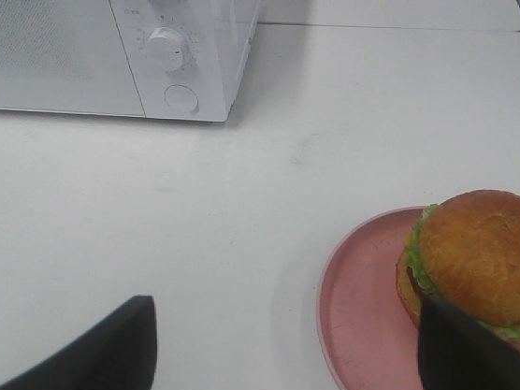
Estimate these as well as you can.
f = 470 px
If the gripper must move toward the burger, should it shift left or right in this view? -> Right.
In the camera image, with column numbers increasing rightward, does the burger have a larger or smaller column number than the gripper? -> Larger.
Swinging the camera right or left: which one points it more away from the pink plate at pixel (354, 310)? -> Left.
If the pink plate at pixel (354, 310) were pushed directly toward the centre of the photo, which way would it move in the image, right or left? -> Left.
